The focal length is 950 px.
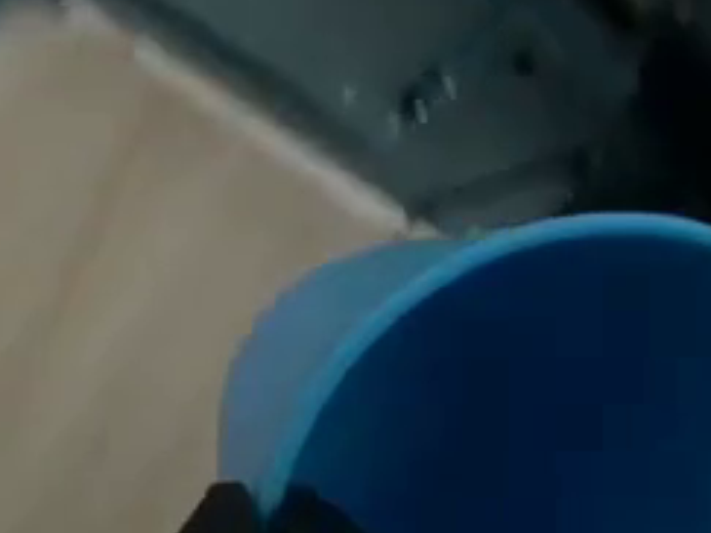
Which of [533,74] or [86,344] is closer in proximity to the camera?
[86,344]

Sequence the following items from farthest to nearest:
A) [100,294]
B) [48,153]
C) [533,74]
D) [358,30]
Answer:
[533,74]
[358,30]
[48,153]
[100,294]

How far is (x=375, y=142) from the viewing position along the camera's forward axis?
7.323ft

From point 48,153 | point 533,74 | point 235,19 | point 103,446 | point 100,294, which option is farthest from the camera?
point 533,74

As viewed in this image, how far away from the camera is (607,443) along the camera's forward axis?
16.3 cm

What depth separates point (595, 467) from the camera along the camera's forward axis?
165 millimetres

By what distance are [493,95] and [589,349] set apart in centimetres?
249.7

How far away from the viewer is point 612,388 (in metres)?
0.16

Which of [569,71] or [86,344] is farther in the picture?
[569,71]

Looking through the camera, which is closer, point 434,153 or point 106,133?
point 106,133

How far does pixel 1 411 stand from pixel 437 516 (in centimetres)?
16.1

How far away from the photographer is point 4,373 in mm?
291

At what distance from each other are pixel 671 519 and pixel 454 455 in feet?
0.14

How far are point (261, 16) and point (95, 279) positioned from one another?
205.7 cm

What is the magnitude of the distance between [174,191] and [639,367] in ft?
0.85

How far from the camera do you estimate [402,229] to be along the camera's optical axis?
44.9cm

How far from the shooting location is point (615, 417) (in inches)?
6.31

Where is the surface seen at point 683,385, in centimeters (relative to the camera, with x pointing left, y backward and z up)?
(-4.7, -14.8, -1.8)

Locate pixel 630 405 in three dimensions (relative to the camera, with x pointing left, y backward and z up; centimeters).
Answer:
(-4.3, -15.8, -2.2)

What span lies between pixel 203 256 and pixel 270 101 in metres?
1.80

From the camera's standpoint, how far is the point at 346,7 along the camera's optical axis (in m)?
2.50

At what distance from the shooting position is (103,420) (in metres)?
0.30

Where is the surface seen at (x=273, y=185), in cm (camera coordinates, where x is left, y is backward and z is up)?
(3.7, -41.8, 3.4)
